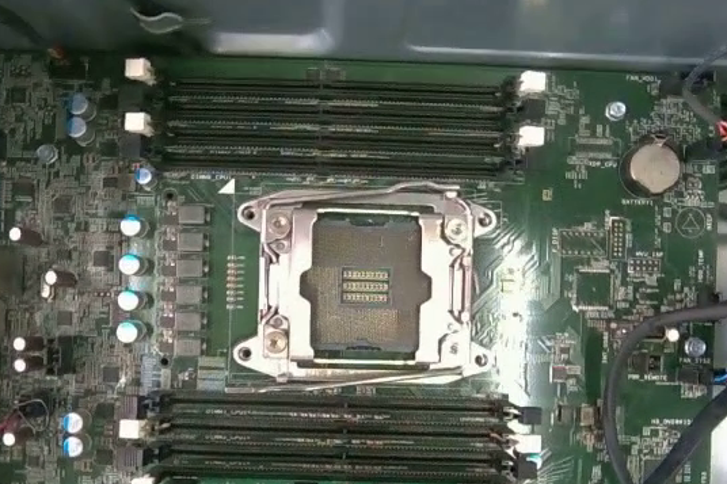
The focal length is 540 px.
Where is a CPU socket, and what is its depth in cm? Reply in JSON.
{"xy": [366, 275], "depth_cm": 21.4}
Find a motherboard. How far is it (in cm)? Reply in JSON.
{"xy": [312, 281], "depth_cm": 21.3}
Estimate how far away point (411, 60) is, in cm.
21.7
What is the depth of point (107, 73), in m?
0.216
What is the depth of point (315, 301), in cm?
21.3
